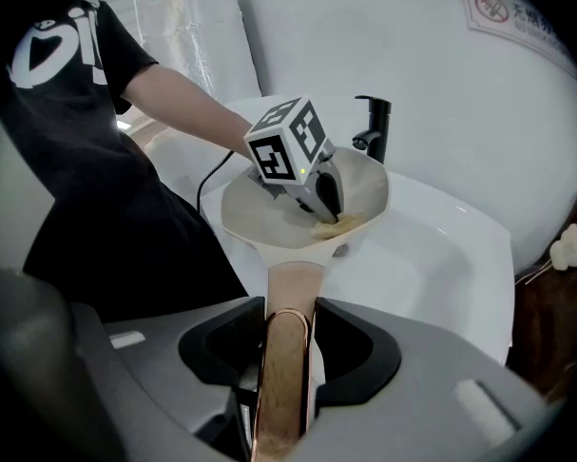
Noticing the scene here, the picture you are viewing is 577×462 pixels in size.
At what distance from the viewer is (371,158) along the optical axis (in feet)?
0.813

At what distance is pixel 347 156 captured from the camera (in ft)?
0.936

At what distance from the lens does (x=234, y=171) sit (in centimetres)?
47.6

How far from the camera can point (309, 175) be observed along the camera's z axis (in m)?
0.195

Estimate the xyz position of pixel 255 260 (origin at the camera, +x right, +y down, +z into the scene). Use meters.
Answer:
(-0.057, 0.051, 0.239)

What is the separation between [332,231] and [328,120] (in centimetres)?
38.2

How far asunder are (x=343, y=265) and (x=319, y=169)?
0.154m

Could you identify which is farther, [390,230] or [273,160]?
[390,230]

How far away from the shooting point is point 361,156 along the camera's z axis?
26.3cm

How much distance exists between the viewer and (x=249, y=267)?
233 mm

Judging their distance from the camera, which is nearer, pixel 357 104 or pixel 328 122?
pixel 357 104

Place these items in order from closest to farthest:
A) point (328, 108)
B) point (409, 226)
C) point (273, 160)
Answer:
point (273, 160), point (409, 226), point (328, 108)

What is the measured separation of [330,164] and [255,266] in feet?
0.686

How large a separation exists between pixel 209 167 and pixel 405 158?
582 millimetres

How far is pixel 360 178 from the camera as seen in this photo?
27.0 centimetres

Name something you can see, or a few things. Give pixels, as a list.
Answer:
- pan (262,213)

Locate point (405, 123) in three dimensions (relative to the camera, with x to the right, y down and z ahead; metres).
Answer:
(0.266, -0.248, 0.225)

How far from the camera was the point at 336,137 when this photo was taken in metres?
0.394
